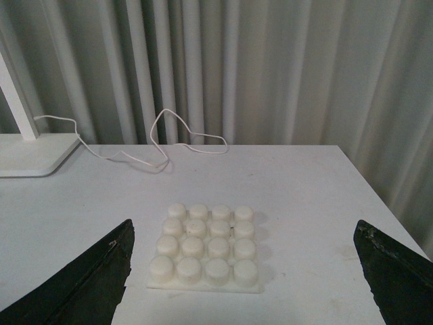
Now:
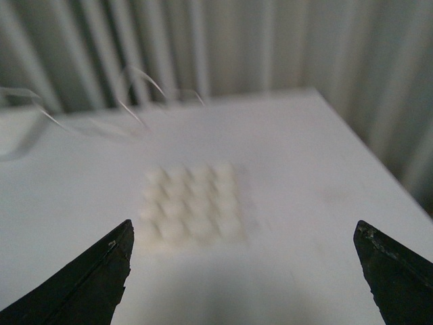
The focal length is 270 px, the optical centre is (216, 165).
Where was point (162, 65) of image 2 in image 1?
[194, 107]
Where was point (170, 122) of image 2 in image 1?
[195, 160]
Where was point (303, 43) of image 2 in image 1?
[328, 99]
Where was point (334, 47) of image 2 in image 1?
[358, 105]
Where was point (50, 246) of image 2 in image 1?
hidden
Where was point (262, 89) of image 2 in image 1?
[285, 138]
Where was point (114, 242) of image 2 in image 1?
on the gripper
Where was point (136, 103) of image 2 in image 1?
[164, 139]
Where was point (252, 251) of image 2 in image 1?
[266, 300]
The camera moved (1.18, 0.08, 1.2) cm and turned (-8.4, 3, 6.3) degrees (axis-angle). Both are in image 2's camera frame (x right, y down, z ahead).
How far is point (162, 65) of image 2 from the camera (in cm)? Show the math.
Same point in image 1: (194, 107)
Lens distortion: small
Without the rotation = (194, 107) rotated by (8.4, -3, -6.3) degrees = (170, 67)
Disparity in x = 170 - 162 = 8 px, too small to triangulate
Depth by eye ≈ 53.3 cm
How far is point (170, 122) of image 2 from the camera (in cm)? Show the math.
Same point in image 1: (195, 160)
Lens distortion: small
Without the rotation = (195, 160) rotated by (8.4, -3, -6.3) degrees = (178, 123)
Disparity in x = 178 - 170 = 8 px, too small to triangulate
Depth by eye ≈ 51.7 cm
